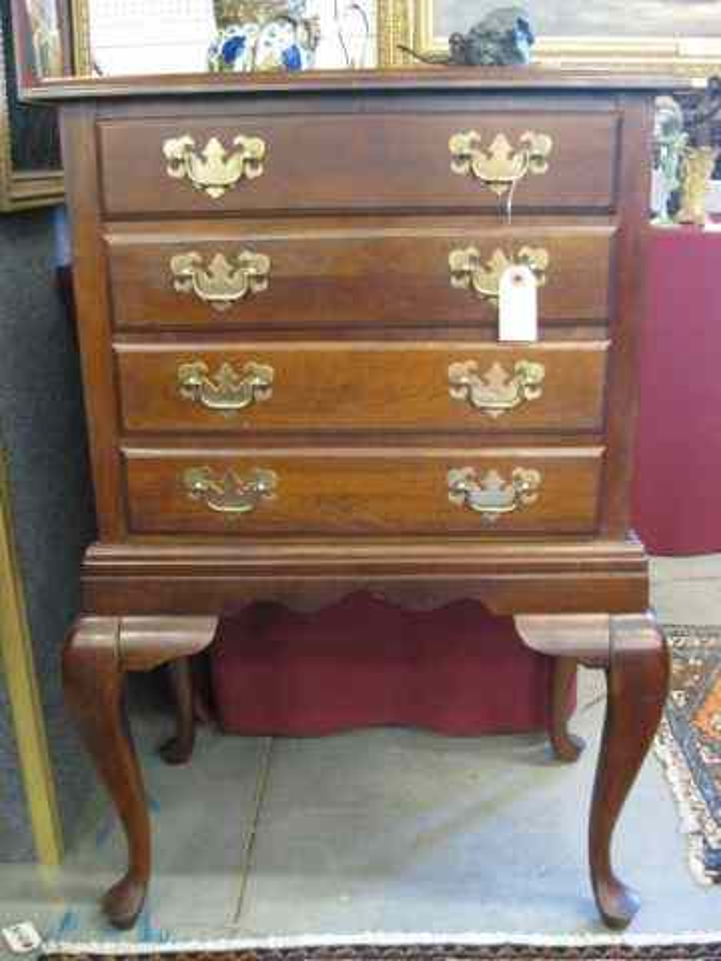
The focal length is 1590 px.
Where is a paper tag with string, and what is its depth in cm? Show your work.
Location: (517, 295)
Opposite edges: (511, 185), (519, 339)
Apparent size = √((519 − 511)² + (339 − 185)²) = 154 px
True size ≈ 16.0 cm
Depth = focal length × true size / apparent size = 1590 × 16.0 / 154 = 165.2 cm
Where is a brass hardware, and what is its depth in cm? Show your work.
Location: (499, 159)
Opposite edges: (451, 161), (547, 159)
Apparent size = √((547 − 451)² + (161 − 159)²) = 96 px
True size ≈ 9.8 cm
Depth = focal length × true size / apparent size = 1590 × 9.8 / 96 = 162.3 cm
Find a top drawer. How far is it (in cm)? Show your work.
Location: (359, 163)
Opposite edges: (103, 167), (615, 159)
Apparent size = √((615 − 103)² + (167 − 159)²) = 512 px
True size ≈ 52.6 cm
Depth = focal length × true size / apparent size = 1590 × 52.6 / 512 = 163.3 cm
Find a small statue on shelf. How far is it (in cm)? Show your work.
Location: (487, 43)
Opposite edges: (403, 51), (531, 31)
Apparent size = √((531 − 403)² + (51 − 31)²) = 130 px
True size ≈ 13.9 cm
Depth = focal length × true size / apparent size = 1590 × 13.9 / 130 = 170.0 cm
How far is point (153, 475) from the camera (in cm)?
174.1
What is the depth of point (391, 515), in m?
1.747
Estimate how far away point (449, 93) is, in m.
1.602
